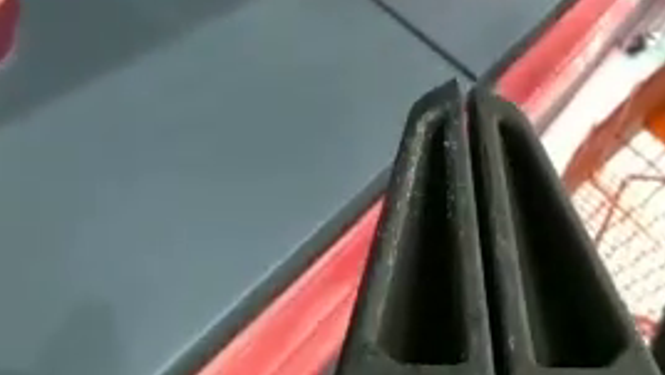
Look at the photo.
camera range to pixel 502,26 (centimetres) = 52.5
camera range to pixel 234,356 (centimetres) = 31.5
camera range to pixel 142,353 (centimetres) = 29.7
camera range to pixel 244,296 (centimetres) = 33.0
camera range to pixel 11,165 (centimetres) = 32.6
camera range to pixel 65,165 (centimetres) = 33.7
